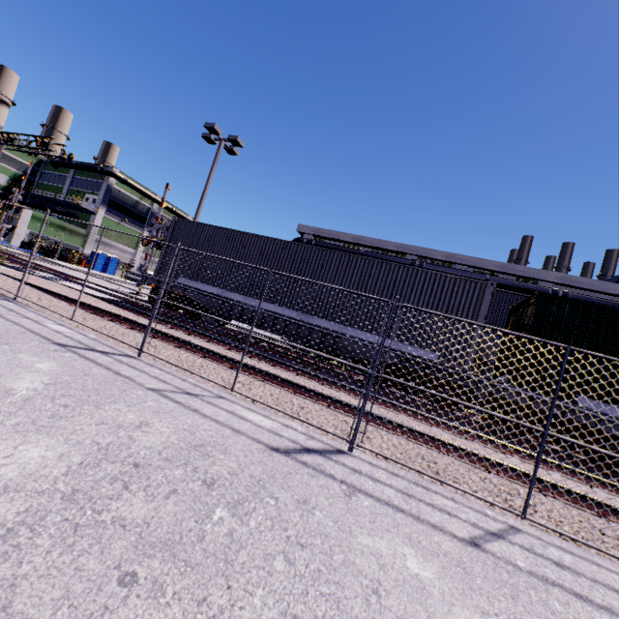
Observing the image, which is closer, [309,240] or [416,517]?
[416,517]

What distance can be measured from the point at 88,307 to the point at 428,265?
2346cm

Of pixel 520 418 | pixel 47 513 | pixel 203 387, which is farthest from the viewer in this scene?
pixel 520 418

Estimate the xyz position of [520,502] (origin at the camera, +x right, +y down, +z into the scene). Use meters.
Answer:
(2.78, 2.54, 4.07)

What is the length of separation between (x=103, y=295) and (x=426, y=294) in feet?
42.5

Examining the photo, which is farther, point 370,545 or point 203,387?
point 203,387

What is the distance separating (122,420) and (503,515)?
4570 mm

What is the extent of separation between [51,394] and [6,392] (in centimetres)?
40

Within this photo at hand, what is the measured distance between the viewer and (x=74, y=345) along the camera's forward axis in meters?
5.26

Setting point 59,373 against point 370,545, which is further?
point 59,373

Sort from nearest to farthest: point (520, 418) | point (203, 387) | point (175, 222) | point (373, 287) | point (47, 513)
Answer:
point (47, 513)
point (203, 387)
point (520, 418)
point (373, 287)
point (175, 222)

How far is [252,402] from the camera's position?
16.4ft

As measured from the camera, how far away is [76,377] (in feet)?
12.9

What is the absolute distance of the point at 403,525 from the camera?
9.39 feet

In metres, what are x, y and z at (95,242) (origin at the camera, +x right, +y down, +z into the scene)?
(-31.28, -9.81, 45.19)

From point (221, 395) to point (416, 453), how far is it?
3189mm

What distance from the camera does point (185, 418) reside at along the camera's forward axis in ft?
12.2

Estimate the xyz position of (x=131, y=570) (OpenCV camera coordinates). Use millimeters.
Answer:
(-1093, 1597, 1896)

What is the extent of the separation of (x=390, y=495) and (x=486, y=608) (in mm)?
1269

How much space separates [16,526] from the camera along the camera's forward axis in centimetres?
201

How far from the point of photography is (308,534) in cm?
234

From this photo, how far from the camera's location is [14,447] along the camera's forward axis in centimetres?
259

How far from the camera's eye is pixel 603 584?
2.92 metres
